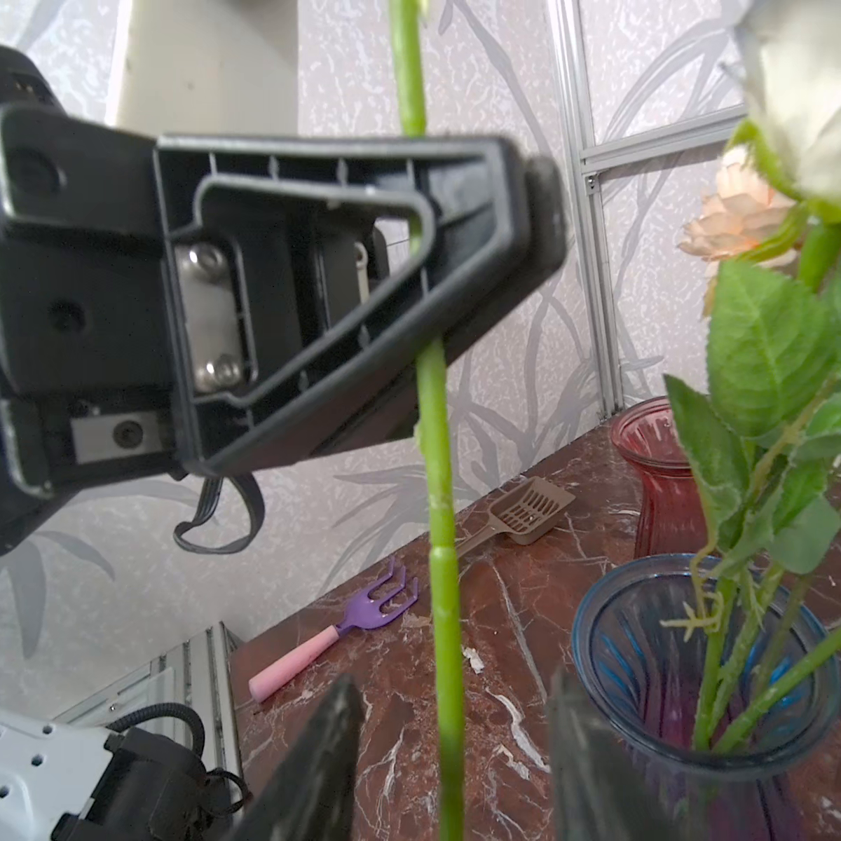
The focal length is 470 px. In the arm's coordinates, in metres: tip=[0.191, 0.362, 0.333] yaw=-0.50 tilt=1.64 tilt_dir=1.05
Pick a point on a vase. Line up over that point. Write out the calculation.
Vase: at (586, 656)
Spot straight below the gripper: (441, 694)
Offset right in the image ≈ 0.037 m
Offset up in the image ≈ 0.091 m
Image right, in the arm's axes = (cos(yaw), sin(yaw)) = (cos(-0.50), sin(-0.50)) = (0.878, -0.479)
Image up, in the arm's axes = (-sin(yaw), cos(yaw)) = (0.479, 0.878)
Move = offset right * image right + offset up * image up = 0.037 * (0.878, -0.479) + 0.091 * (0.479, 0.878) = (0.076, 0.062) m
New position = tip + move = (0.191, 0.362) + (0.076, 0.062) = (0.267, 0.424) m
Distance to move = sqrt(0.076^2 + 0.062^2) = 0.098 m
Already lined up (within 0.02 m)? 0.098 >= 0.02, so no
